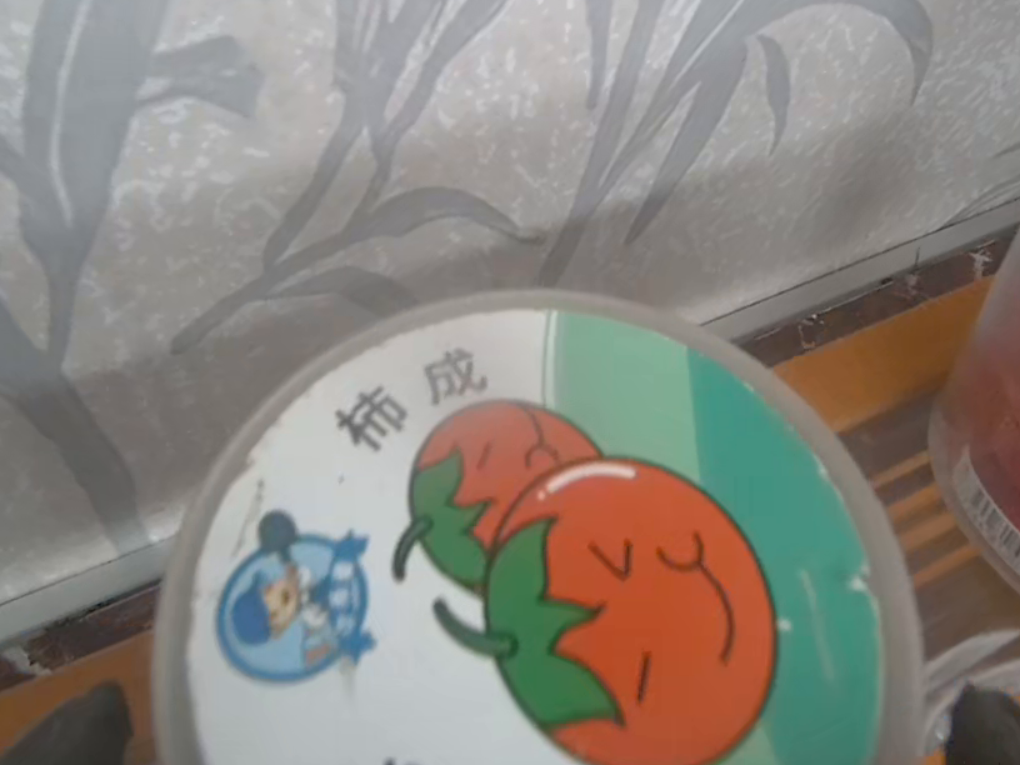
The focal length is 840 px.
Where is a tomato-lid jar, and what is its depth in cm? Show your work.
Position in the image: (538, 654)
Endpoints: (155, 653), (919, 653)
Span in the image = 919 - 155 = 764 px
True span ~ 7.8 cm
Distance from the camera = focal length * true span / span in the image = 840 * 7.8 / 764 = 8.6 cm
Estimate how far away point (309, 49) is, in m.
0.37
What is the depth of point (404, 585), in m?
0.09
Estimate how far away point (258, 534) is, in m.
0.09
